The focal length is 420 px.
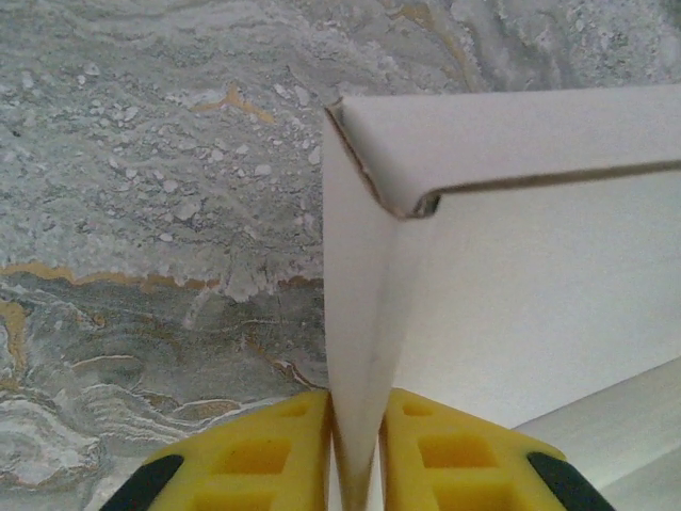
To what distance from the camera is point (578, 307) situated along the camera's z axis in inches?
5.41

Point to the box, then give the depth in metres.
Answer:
(512,276), 0.122 metres

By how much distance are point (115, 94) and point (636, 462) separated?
238 mm

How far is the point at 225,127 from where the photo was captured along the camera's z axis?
0.112 meters

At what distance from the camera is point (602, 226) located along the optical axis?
12.5 centimetres

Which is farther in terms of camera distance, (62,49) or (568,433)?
(568,433)

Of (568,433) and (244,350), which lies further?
(568,433)

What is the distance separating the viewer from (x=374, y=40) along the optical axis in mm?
123

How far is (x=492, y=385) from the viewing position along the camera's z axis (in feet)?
0.464

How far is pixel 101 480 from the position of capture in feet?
0.363

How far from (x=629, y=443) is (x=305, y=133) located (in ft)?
0.607

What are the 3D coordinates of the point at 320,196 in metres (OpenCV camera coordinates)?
(-0.006, -0.017, 0.123)

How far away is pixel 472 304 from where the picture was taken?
12.2cm

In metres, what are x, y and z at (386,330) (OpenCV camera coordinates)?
(0.007, 0.012, 0.065)

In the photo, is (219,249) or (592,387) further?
(592,387)

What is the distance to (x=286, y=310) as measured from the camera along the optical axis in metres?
0.123

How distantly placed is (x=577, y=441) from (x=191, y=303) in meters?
0.158

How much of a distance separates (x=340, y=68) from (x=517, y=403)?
0.424 feet
